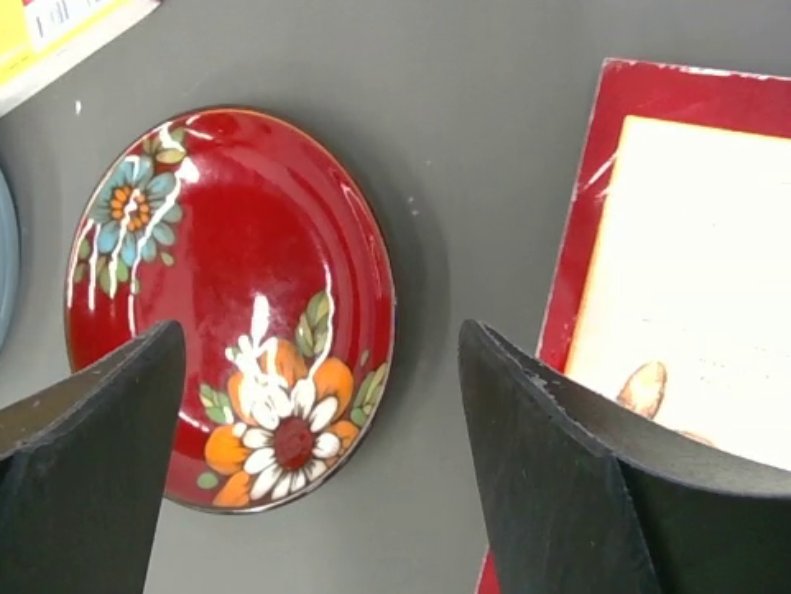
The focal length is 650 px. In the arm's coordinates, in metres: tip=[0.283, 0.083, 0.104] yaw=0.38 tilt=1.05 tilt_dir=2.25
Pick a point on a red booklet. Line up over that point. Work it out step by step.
Red booklet: pixel (722, 178)
Where the gripper would land: (438, 326)
Offset right in the image ≈ 0.089 m
Offset up in the image ≈ 0.043 m
Image right, in the arm's axes = (cos(yaw), sin(yaw)) = (cos(0.38), sin(0.38)) = (0.929, 0.371)
Image up, in the arm's axes = (-sin(yaw), cos(yaw)) = (-0.371, 0.929)
Move = offset right × image right + offset up × image up = 0.089 × (0.929, 0.371) + 0.043 × (-0.371, 0.929) = (0.067, 0.073) m
New position = tip + move = (0.283, 0.083) + (0.067, 0.073) = (0.350, 0.156) m
Length of the move = √(0.067² + 0.073²) = 0.099 m
Lined up before the move (within 0.02 m)? 0.099 ≥ 0.02, so no
